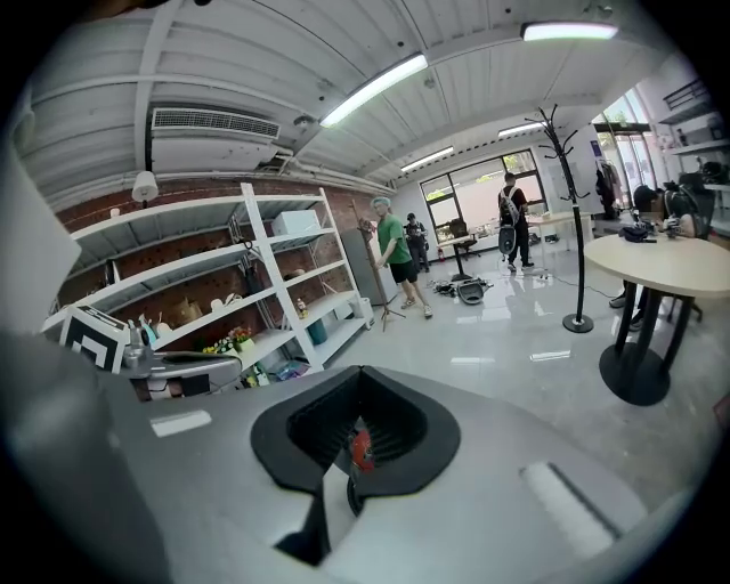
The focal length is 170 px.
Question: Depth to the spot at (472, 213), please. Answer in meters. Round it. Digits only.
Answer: 4.05

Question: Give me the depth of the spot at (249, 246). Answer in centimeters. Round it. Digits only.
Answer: 118

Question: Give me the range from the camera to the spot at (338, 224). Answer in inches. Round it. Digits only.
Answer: 123

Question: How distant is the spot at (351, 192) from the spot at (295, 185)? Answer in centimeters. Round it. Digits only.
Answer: 159

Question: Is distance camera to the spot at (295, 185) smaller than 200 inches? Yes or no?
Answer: Yes.

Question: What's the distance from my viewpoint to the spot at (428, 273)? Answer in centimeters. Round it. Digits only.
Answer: 414

